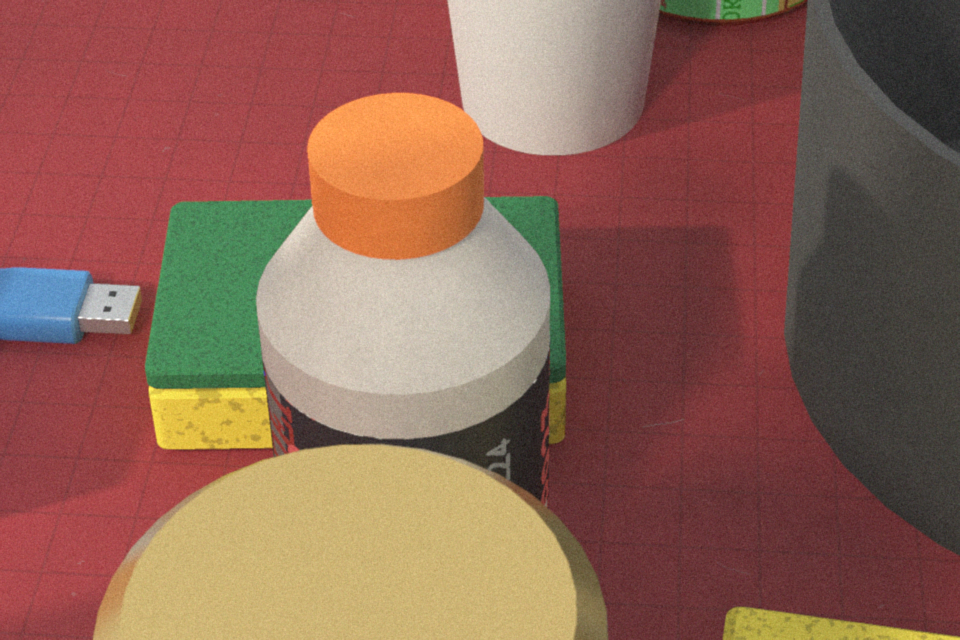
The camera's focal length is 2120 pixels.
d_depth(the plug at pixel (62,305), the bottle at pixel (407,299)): 0.120 m
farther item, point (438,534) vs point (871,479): point (871,479)
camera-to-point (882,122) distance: 0.391 m
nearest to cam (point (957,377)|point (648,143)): point (957,377)
